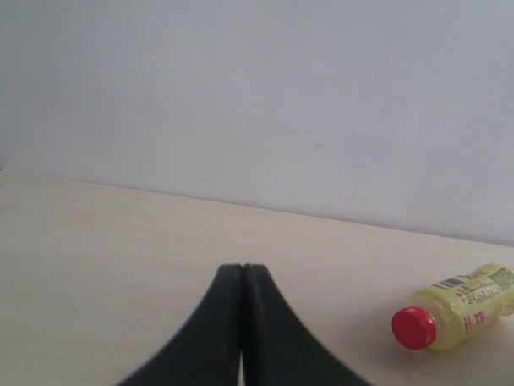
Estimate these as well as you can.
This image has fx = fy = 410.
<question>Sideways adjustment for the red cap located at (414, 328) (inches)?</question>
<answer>6.8 in right or so.</answer>
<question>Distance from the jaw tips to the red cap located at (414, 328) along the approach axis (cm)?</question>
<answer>The red cap located at (414, 328): 24.5 cm.</answer>
